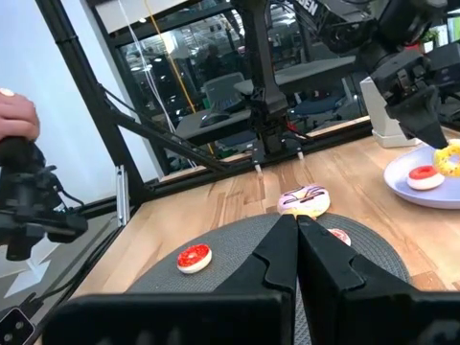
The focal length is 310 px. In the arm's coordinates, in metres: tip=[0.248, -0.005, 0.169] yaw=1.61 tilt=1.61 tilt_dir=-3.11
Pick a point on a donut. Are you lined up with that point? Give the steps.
Donut: at (456, 158)
Going straight down, the gripper lands: below the picture
Gap right in the picture ≈ 0.197 m
Gap up in the picture ≈ 0.277 m
Picture right, in the arm's axes = (cos(yaw), sin(yaw)) = (cos(1.61), sin(1.61)) = (-0.039, 0.999)
Picture up, in the arm's axes = (-sin(yaw), cos(yaw)) = (-0.999, -0.039)
Move = gap right · picture right + gap up · picture up = 0.197 · (-0.039, 0.999) + 0.277 · (-0.999, -0.039) = (-0.284, 0.186) m
Goal = tip + move = (0.248, -0.005) + (-0.284, 0.186) = (-0.036, 0.181) m
Distance to move = √((-0.284)² + 0.186²) = 0.339 m
Lined up (within 0.02 m)? 0.339 ≥ 0.02, so no
